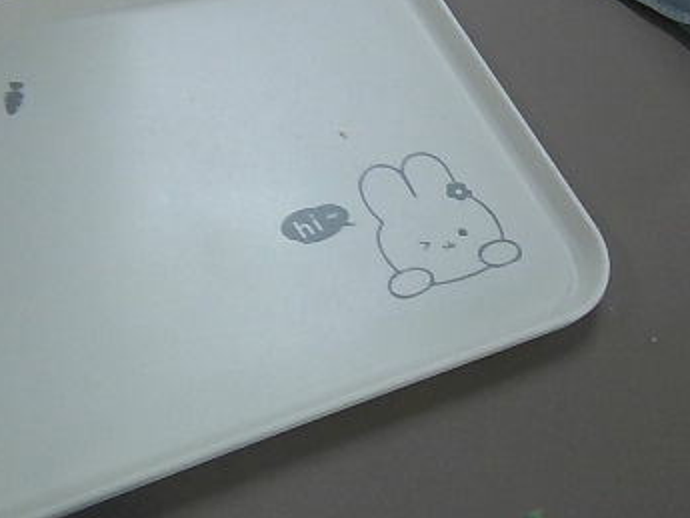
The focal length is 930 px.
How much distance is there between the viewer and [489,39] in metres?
0.445

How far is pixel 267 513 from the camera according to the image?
0.304 m

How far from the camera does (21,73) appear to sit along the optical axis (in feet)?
1.268

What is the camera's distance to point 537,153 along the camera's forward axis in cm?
39.6

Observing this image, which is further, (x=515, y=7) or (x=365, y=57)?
(x=515, y=7)

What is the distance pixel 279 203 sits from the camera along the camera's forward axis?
1.217 feet

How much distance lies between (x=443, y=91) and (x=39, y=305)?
0.198 meters

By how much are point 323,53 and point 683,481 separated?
235 mm

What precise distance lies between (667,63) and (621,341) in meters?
0.166

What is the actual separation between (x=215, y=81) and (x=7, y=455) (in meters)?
0.179

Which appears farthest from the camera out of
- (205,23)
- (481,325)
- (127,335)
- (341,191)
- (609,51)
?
(609,51)

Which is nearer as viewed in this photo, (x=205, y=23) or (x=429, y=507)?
(x=429, y=507)

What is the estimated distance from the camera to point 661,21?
472 millimetres

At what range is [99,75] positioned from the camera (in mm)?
392

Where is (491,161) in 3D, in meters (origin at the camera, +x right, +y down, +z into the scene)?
(0.063, -0.042, 0.400)

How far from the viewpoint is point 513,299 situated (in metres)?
0.363

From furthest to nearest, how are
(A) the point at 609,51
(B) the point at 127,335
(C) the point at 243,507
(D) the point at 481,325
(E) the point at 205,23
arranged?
(A) the point at 609,51 > (E) the point at 205,23 > (D) the point at 481,325 > (B) the point at 127,335 > (C) the point at 243,507

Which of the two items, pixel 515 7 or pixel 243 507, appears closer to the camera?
pixel 243 507

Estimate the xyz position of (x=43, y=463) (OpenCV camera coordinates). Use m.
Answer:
(-0.097, 0.066, 0.301)

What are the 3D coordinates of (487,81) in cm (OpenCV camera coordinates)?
(6.3, -7.9, 41.5)

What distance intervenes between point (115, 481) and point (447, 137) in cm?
20.0

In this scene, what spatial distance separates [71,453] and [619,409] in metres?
0.196

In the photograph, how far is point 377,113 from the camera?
405 millimetres
